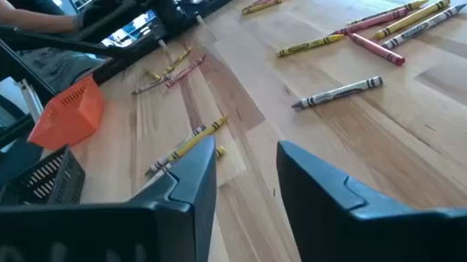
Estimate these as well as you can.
Could the gripper sweep through the whole left half of the photo and hit the yellow crayon at 441,4?
=> No.
If the photo were rotated 180 degrees, which side of the yellow crayon at 441,4 would the red crayon at 359,40 be on, left or right?
=> Right.
